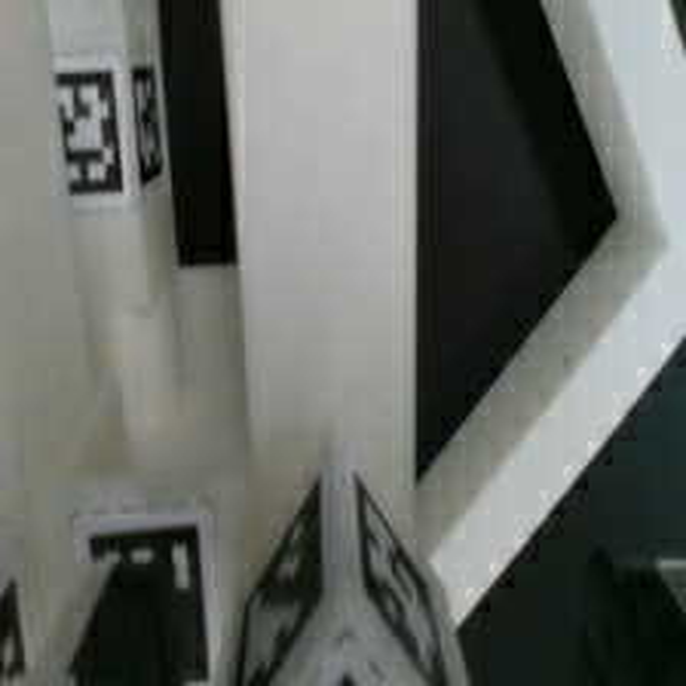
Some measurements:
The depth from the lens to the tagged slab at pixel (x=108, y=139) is 14.6 centimeters.
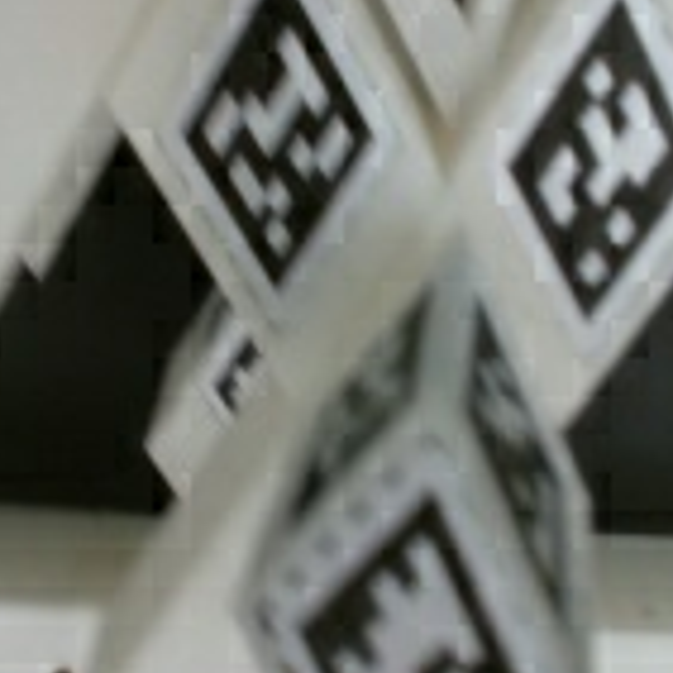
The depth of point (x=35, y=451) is 23.2 centimeters.
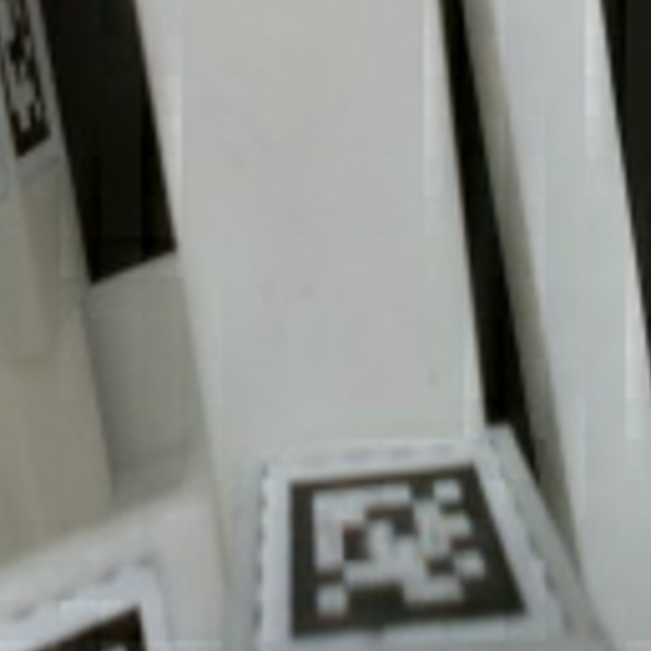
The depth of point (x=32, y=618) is 13.0 centimeters.
